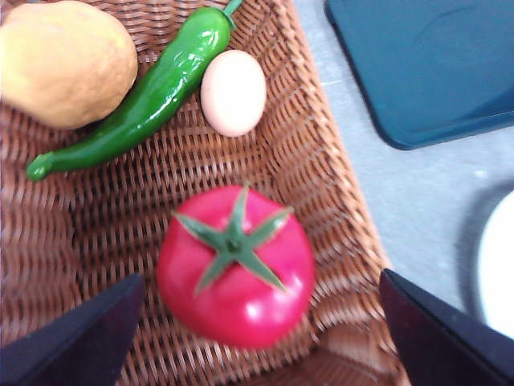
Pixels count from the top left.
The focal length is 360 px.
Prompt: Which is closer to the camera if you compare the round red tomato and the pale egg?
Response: The round red tomato

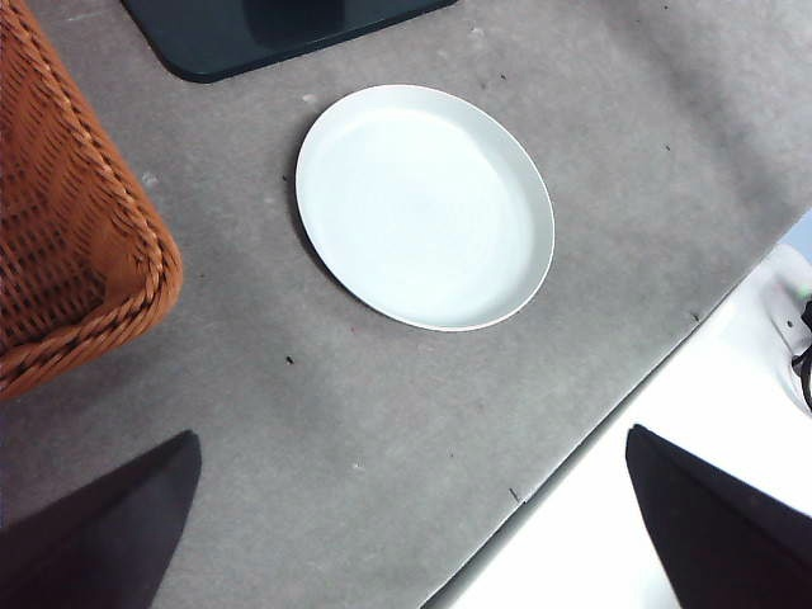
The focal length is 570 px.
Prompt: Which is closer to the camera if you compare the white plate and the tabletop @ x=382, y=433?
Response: The tabletop

